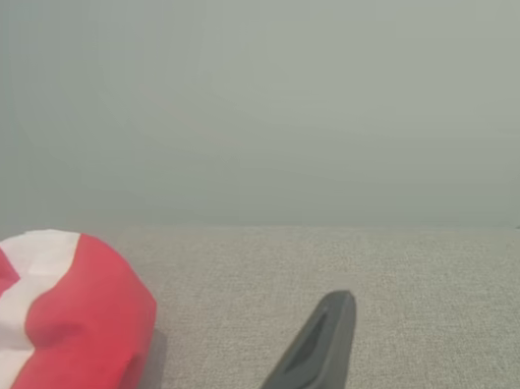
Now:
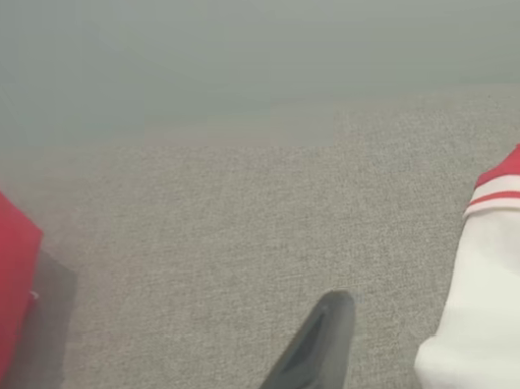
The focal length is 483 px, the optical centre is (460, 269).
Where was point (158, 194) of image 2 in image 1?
[224, 283]
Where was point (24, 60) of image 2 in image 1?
[90, 146]
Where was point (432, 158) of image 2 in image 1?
[430, 284]
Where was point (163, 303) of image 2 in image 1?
[234, 364]
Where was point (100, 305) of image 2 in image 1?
[186, 360]
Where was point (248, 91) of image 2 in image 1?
[272, 199]
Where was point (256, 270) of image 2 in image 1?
hidden
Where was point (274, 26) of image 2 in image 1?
[306, 152]
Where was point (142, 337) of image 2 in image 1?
[219, 386]
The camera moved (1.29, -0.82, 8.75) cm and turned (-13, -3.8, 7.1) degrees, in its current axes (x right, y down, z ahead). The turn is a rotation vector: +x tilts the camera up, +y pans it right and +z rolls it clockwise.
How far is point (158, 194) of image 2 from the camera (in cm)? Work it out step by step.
Match in image 1: (224, 283)
Lens distortion: small
With the camera's turn undone = (224, 283) rotated by (13, 3.8, -7.1) degrees = (257, 201)
Disparity in x = 257 − 158 = 99 px
Pixels from centre = 257 − 460 = -203 px
Depth = (focal length × move right − pixels from centre × move ahead) ÷ disparity = (483 × 1.29 − (-203) × 8.75) ÷ 99 = (623.07 − (-1776.25)) ÷ 99 = 2399.32 ÷ 99 = 24.2 cm
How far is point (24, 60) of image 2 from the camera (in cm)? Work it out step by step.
Match in image 1: (90, 146)
Lens distortion: too large to triangulate
Depth by eye ≈ 47.8 cm
